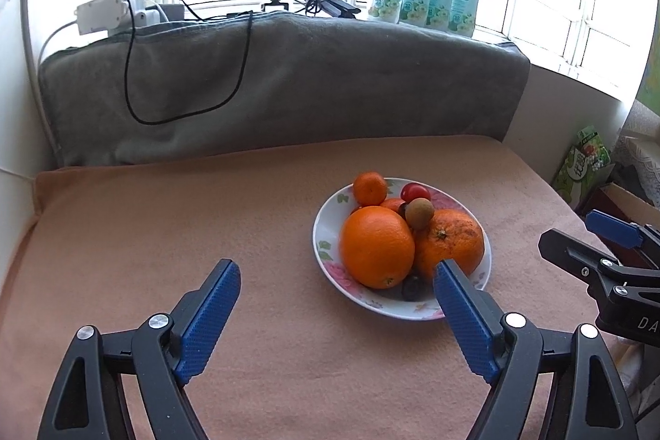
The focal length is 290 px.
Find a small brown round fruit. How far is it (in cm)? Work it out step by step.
Location: (418, 213)
Edges: (411, 227), (425, 199)
Apparent size = sqrt((425 - 411)^2 + (227 - 199)^2) = 31 px
Physical size ≈ 2.8 cm
Distance = focal length * physical size / apparent size = 290 * 2.8 / 31 = 26.2 cm
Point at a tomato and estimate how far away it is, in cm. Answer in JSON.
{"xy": [413, 189], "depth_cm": 30.5}
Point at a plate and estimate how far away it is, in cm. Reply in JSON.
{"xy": [387, 302], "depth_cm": 22.1}
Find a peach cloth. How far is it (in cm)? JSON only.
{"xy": [315, 378], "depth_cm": 17.9}
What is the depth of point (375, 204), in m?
0.30
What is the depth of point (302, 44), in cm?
31.8
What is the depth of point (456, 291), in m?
0.09
